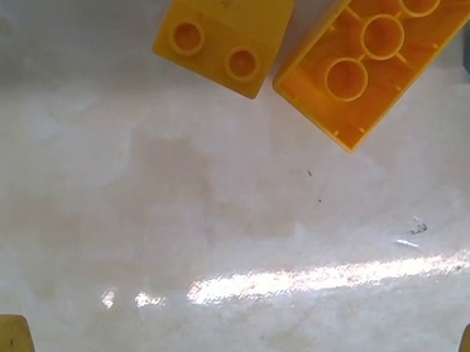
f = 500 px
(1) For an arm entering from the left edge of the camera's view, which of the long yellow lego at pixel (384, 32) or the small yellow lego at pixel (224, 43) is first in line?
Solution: The small yellow lego
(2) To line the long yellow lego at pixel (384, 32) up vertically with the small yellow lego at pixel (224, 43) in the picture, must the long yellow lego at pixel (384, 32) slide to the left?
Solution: Yes
